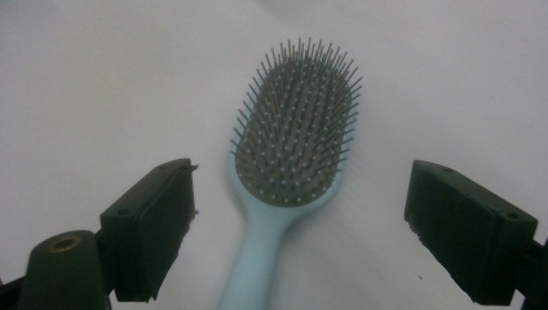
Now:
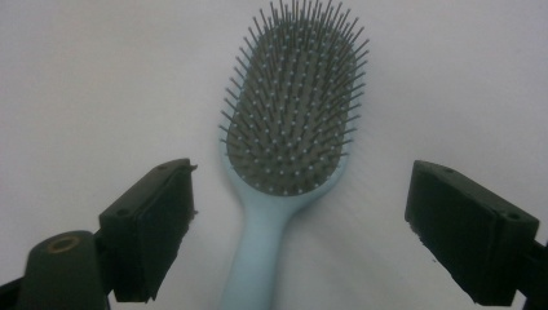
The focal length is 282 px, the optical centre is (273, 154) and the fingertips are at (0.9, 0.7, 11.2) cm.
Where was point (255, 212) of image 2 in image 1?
[256, 220]
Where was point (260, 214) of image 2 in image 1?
[261, 223]
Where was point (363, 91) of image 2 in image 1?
[357, 118]
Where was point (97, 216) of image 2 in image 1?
[98, 215]
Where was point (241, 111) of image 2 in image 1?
[250, 129]
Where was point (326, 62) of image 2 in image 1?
[325, 93]
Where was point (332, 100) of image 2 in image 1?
[330, 122]
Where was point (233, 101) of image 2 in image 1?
[243, 120]
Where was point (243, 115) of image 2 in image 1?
[252, 132]
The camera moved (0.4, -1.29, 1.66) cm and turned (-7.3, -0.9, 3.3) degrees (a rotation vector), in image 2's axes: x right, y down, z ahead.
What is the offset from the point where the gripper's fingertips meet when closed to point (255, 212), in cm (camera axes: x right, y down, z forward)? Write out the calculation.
In image 1: (256, 220)
Lens distortion: small
Corrected for the turn = (256, 220) rotated by (7.3, 0.9, -3.3) degrees = (263, 184)
Disparity in y = 184 - 212 = -28 px
Pixels from centre = 184 - 154 = 30 px
Depth = (focal length * move down - pixels from centre * move ahead) / disparity = (282 * (-1.29) - 30 * 1.66) / (-28) = (-363.78 - 49.8) / (-28) = -413.58 / (-28) = 14.8 cm
Right of the camera = (x - centre x) * depth / focal length = (255 - 273) * 14.8 / 282 = -0.9 cm
Down from the camera = (y - centre y) * depth / focal length = (212 - 154) * 14.8 / 282 = 3.0 cm
Offset = (right, down, depth) - fingertips = (-0.9, 3.0, 14.8) - (0.9, 0.7, 11.2) = (-1.8, 2.3, 3.6) cm
Between the fingers? no
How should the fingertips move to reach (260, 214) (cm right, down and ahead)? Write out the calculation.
In image 1: (261, 223)
Lens distortion: small
Corrected for the turn = (261, 223) rotated by (7.3, 0.9, -3.3) degrees = (269, 186)
Disparity in y = 186 - 214 = -28 px
Pixels from centre = 186 - 154 = 32 px
Depth = (focal length * move down - pixels from centre * move ahead) / disparity = (282 * (-1.29) - 32 * 1.66) / (-28) = (-363.78 - 53.12) / (-28) = -416.9 / (-28) = 14.9 cm
Right of the camera = (x - centre x) * depth / focal length = (260 - 273) * 14.9 / 282 = -0.7 cm
Down from the camera = (y - centre y) * depth / focal length = (214 - 154) * 14.9 / 282 = 3.2 cm
Offset = (right, down, depth) - fingertips = (-0.7, 3.2, 14.9) - (0.9, 0.7, 11.2) = (-1.6, 2.5, 3.7) cm
Between the fingers? no
